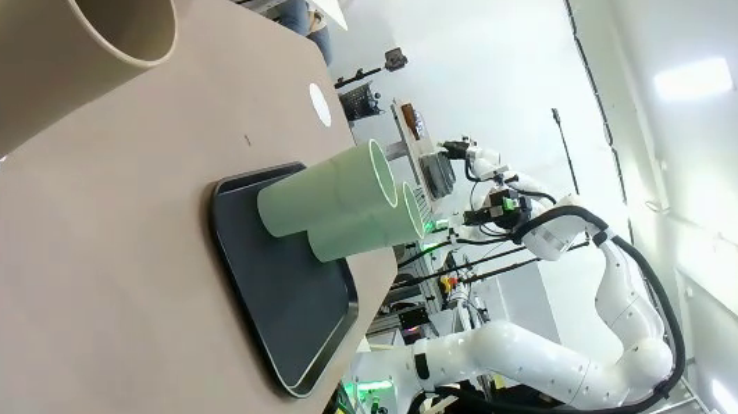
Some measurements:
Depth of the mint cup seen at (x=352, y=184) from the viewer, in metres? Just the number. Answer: 0.547
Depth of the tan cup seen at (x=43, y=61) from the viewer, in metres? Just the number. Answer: 0.164
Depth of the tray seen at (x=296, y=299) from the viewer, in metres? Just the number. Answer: 0.641
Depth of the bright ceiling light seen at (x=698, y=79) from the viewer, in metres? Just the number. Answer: 2.539
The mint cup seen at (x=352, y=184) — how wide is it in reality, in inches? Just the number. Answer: 2.7
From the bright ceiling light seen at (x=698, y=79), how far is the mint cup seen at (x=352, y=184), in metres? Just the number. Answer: 3.071
